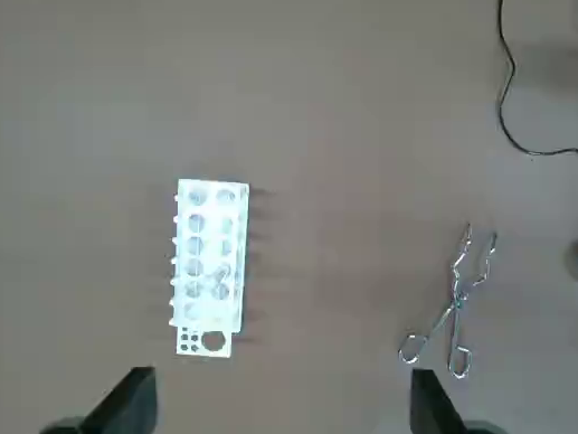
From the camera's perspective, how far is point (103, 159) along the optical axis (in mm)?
632

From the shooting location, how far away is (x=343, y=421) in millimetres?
659

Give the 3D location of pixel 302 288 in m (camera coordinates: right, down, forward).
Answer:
(0.020, 0.106, 0.641)

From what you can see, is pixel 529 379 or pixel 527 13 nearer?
pixel 527 13

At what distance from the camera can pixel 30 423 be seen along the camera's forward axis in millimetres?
672

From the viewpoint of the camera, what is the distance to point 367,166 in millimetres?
622

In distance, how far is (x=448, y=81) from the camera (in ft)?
1.99

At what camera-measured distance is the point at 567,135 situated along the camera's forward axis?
609mm

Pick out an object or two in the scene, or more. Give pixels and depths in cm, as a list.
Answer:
- desk (318,94): 61.5 cm

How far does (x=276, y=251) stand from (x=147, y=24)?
36.2 centimetres

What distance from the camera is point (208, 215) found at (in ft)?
1.76

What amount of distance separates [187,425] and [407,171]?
511 millimetres

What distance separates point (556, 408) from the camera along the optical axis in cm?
64.8

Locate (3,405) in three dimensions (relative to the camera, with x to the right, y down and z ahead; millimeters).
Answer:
(-437, 290, 670)

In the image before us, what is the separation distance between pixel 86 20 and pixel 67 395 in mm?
549

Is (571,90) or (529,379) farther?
(529,379)

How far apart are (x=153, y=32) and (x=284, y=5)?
0.18 meters
